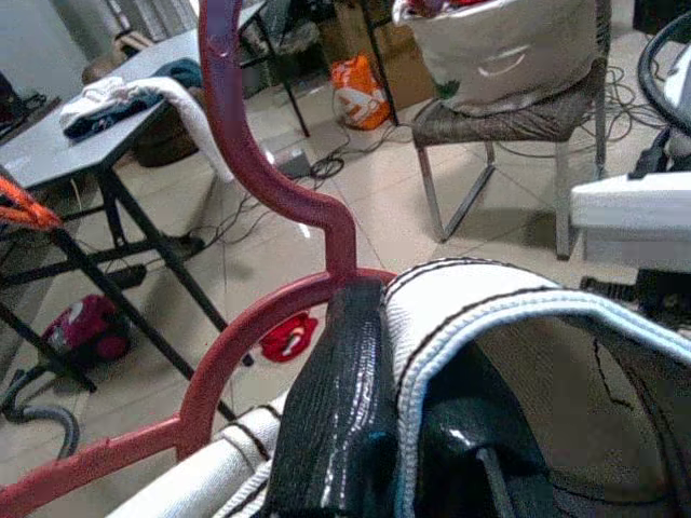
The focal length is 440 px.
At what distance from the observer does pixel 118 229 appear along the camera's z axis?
97.7 centimetres

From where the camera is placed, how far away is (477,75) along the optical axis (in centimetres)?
94.9

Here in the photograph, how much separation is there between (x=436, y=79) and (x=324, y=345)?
106.9 centimetres

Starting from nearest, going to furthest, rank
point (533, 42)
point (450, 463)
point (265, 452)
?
point (450, 463), point (265, 452), point (533, 42)

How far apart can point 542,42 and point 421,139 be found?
356 millimetres

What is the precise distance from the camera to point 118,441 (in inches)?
7.44

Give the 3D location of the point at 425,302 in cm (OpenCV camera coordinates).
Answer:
(1.2, 0.7, 6.9)

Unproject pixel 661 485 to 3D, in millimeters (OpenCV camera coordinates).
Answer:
(72, 52, 101)

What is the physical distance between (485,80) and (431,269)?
0.996 metres

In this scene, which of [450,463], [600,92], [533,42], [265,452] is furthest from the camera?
[600,92]

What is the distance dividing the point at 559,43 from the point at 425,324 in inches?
41.59

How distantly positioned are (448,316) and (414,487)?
0.023 m

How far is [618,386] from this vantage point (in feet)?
0.321

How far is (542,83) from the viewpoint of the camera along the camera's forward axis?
0.951m

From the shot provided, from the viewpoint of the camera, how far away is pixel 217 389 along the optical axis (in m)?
0.200

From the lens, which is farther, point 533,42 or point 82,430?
point 82,430

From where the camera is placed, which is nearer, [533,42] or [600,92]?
[533,42]

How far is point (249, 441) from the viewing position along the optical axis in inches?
4.33

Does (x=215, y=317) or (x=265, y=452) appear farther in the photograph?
(x=215, y=317)

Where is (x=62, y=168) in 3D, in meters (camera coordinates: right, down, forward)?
(-0.564, -0.177, 0.855)

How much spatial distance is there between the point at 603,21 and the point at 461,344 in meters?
1.267

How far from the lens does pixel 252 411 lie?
120 millimetres

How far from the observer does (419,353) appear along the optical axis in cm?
6.1
